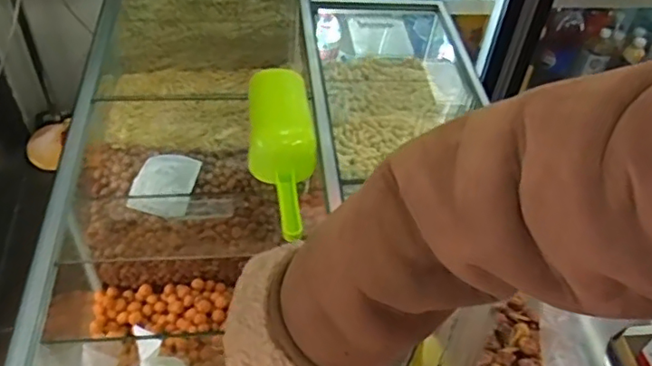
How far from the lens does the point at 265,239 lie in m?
0.745

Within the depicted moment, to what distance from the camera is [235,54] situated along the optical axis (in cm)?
88.6

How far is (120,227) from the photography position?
72.0cm

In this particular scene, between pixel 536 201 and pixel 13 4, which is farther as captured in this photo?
pixel 13 4

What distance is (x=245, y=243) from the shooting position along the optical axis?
73.4 cm

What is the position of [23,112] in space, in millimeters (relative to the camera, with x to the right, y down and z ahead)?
(-867, -201, 1693)

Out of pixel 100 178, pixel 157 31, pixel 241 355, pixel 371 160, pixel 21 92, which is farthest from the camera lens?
pixel 21 92

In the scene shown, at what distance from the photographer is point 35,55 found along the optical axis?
1.615 metres

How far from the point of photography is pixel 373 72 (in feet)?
4.063

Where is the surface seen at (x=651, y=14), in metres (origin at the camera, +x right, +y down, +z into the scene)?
(0.924, -0.477, 1.679)

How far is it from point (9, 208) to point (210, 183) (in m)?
1.193

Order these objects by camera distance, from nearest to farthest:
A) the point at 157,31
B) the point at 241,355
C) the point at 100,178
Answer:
the point at 241,355, the point at 100,178, the point at 157,31

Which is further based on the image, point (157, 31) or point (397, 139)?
point (397, 139)

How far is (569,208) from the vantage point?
0.832 feet

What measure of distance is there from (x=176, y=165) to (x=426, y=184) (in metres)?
0.517

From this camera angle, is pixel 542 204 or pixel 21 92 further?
pixel 21 92

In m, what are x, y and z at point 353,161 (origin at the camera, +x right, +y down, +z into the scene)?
(0.047, -0.036, 1.008)

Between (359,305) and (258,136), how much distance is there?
33.5 cm

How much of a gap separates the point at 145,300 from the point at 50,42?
1.144 meters

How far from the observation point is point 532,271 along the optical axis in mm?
293

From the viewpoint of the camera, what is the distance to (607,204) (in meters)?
0.243

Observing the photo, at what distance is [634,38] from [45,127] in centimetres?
175.7

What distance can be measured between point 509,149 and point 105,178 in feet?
1.920
